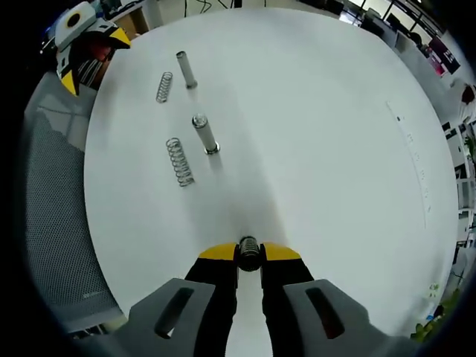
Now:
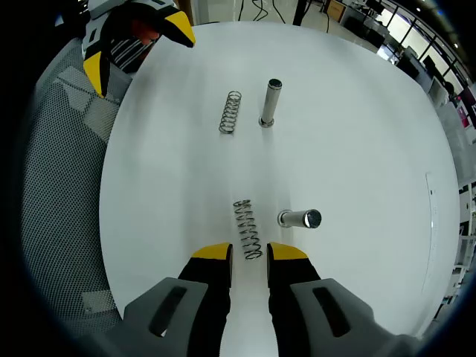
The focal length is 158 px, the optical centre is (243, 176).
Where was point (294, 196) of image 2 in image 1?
[214, 128]
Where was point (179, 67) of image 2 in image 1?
[129, 71]
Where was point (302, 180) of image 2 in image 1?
[221, 115]
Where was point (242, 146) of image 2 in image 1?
[173, 107]
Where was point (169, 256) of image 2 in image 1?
[130, 203]
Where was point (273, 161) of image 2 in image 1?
[195, 109]
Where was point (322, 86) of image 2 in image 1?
[243, 48]
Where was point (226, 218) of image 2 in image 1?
[164, 158]
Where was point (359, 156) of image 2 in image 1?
[282, 87]
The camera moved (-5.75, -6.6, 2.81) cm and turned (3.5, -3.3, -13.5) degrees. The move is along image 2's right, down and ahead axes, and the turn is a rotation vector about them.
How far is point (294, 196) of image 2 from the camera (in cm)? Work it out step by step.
In image 1: (214, 128)
Lens distortion: small
With the camera's turn undone = (214, 128) rotated by (-3.5, 3.3, 13.5) degrees = (234, 134)
Parallax in y = 134 − 196 = -62 px
Pixels from centre = 134 − 176 = -42 px
Depth = (focal length × move down − pixels from centre × move ahead) ÷ parallax = (158 × (-6.6) − (-42) × 2.81) ÷ (-62) = (-1042.8 − (-118.02)) ÷ (-62) = -924.78 ÷ (-62) = 14.9 cm
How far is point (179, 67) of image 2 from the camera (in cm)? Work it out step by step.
In image 1: (129, 71)
Lens distortion: too large to triangulate
Depth by eye ≈ 19.8 cm
